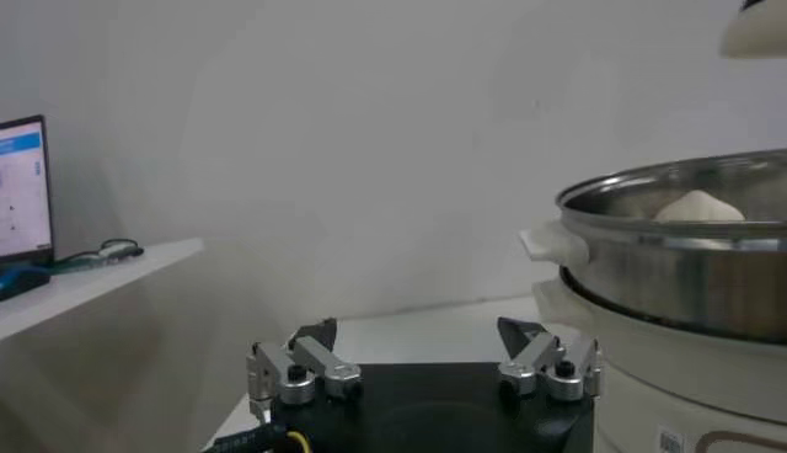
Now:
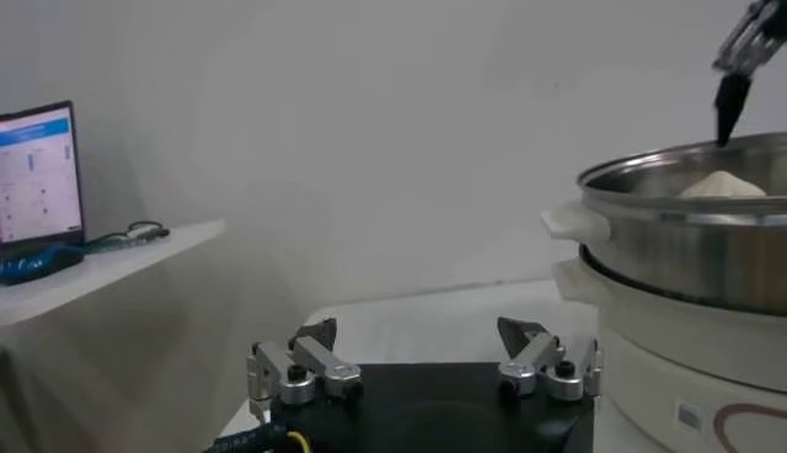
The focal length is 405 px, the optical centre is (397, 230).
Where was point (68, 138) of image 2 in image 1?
[39, 153]
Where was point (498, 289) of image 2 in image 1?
[482, 307]
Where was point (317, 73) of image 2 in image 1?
[299, 89]
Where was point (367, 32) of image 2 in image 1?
[348, 49]
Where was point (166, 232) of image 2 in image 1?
[140, 250]
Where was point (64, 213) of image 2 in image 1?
[33, 231]
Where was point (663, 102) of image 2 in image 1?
[642, 120]
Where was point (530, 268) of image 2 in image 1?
[514, 285]
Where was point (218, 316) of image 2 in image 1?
[196, 336]
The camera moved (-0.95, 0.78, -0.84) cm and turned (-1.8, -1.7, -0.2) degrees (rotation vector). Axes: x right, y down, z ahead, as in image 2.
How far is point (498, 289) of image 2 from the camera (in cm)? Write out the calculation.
In image 1: (482, 307)
Lens distortion: small
Corrected for the turn = (482, 307) rotated by (1.8, 1.7, 0.2) degrees = (494, 295)
Shift in y = 295 - 289 = 6 px, too small to triangulate
Depth: about 70.9 cm
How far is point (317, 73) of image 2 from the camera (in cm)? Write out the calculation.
In image 1: (299, 89)
Lens distortion: small
Corrected for the turn = (299, 89) rotated by (1.8, 1.7, 0.2) degrees = (311, 75)
Shift in x = 311 - 317 = -6 px, too small to triangulate
Depth: about 68.8 cm
